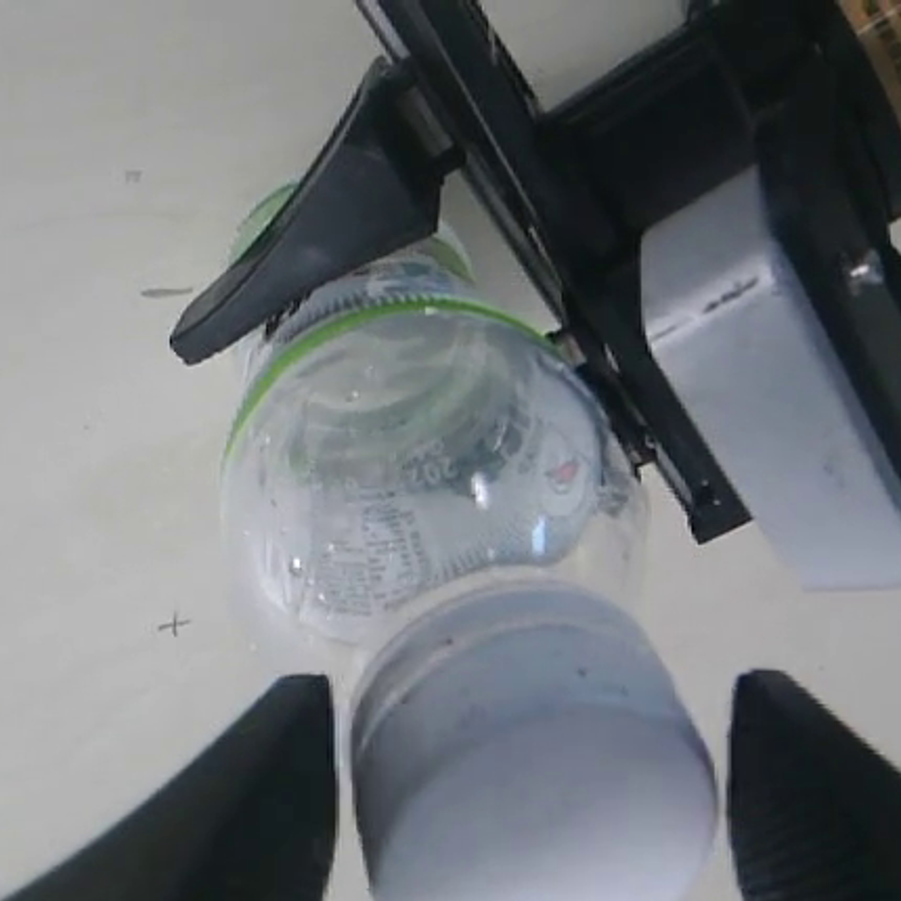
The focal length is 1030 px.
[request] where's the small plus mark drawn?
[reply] It's on the pale surface, to the left of the whitish cylinder.
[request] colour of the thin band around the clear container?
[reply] The thin band is bright green.
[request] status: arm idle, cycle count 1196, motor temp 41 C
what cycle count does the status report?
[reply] 1196 cycles
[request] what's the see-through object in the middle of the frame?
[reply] clear plastic bottle or jar
